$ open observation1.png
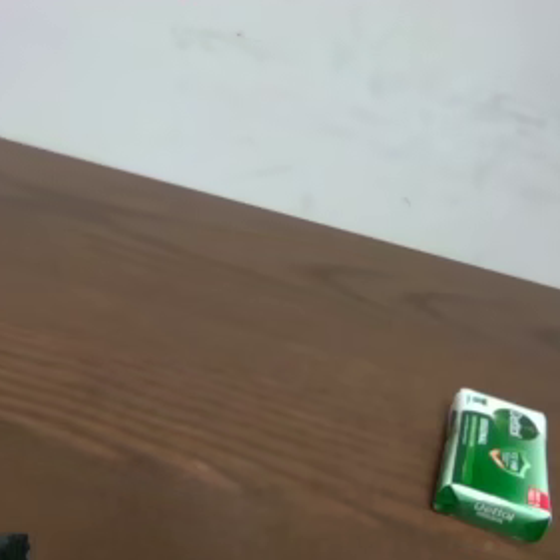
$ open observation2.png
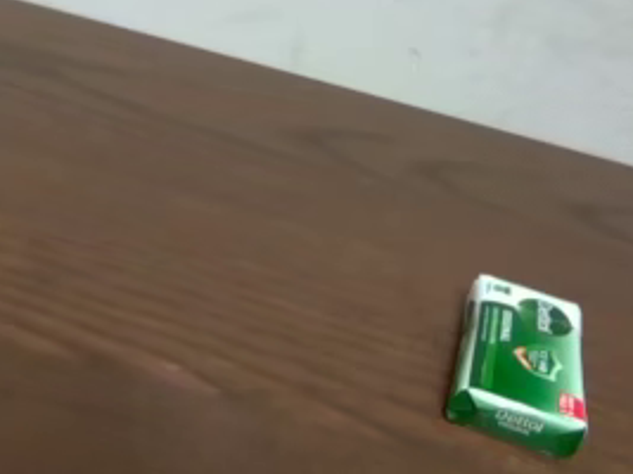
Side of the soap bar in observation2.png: right.
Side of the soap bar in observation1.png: right.
